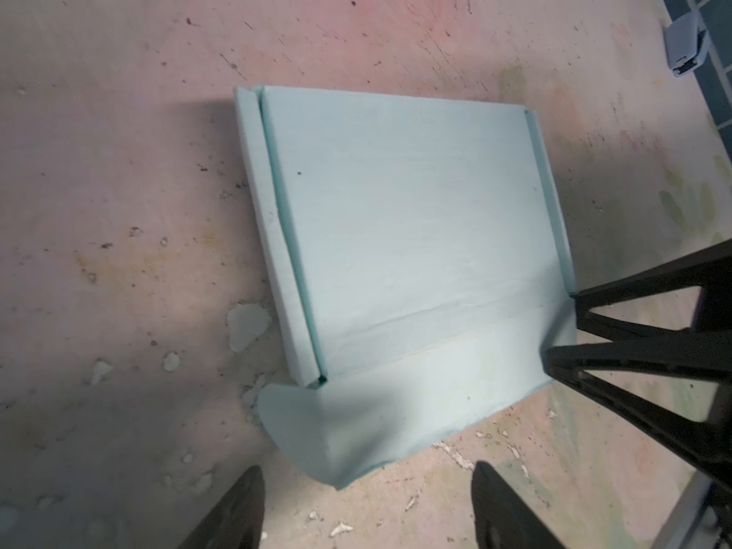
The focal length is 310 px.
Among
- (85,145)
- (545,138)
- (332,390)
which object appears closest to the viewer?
(332,390)

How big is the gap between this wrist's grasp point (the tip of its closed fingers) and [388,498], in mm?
73

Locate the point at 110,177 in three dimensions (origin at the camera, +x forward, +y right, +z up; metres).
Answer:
(0.133, -0.108, 0.038)

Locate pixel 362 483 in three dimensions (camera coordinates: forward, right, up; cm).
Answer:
(14.2, -0.2, -9.5)

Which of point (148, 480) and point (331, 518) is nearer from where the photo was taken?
point (148, 480)

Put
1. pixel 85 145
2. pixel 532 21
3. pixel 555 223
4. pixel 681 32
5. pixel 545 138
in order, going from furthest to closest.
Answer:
pixel 681 32, pixel 532 21, pixel 545 138, pixel 555 223, pixel 85 145

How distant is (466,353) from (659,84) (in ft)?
1.475

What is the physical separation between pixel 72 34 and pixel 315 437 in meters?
0.189

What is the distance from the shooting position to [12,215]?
11.7 centimetres

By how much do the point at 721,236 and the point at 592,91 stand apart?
0.769ft

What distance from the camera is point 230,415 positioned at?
0.128m

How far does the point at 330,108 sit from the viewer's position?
0.132 metres

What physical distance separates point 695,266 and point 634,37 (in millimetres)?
371

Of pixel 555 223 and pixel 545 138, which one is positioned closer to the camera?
pixel 555 223

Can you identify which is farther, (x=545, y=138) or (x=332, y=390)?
(x=545, y=138)

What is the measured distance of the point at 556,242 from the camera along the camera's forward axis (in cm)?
17.5

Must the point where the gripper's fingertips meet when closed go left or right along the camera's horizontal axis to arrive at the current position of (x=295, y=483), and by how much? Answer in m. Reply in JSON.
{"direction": "left", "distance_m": 0.031}

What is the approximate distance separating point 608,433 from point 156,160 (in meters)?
0.323

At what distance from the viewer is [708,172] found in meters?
0.382

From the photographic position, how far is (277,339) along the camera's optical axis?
0.143 m

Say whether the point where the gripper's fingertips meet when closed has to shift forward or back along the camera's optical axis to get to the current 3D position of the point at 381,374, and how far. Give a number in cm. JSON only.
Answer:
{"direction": "forward", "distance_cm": 2.6}

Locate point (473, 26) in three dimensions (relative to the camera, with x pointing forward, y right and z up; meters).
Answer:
(0.256, 0.084, 0.180)

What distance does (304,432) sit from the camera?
11.2 centimetres

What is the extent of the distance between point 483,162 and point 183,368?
0.551 feet

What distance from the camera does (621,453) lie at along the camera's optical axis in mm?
218

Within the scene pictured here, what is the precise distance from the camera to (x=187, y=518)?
0.114 meters

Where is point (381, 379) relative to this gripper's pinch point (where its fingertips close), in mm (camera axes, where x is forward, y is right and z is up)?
(26, 7, 20)
